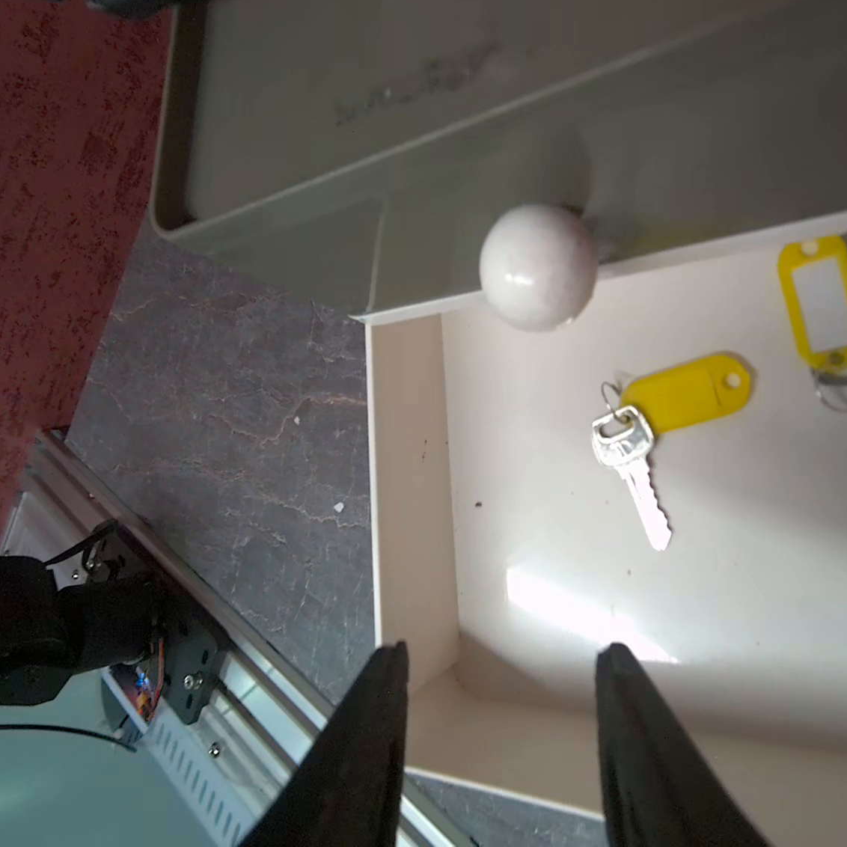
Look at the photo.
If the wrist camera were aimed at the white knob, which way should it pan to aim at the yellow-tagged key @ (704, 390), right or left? right
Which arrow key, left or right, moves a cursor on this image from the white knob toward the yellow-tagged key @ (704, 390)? right
